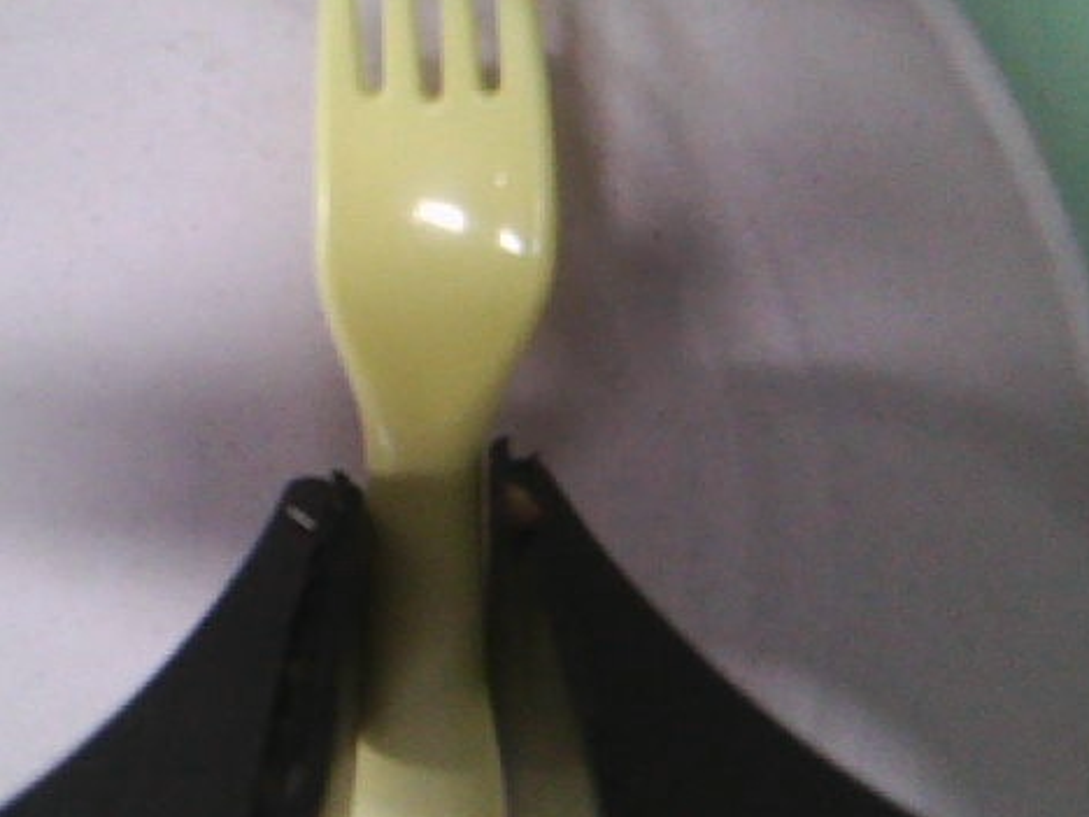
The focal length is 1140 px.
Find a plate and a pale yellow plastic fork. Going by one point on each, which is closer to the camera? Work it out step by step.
Plate: pixel (26, 380), depth: about 14.0 cm
Pale yellow plastic fork: pixel (436, 185), depth: about 11.3 cm
Compare the depths: 11.3 < 14.0
Answer: pale yellow plastic fork
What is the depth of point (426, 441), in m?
0.111
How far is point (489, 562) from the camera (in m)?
0.112
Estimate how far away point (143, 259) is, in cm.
13.6
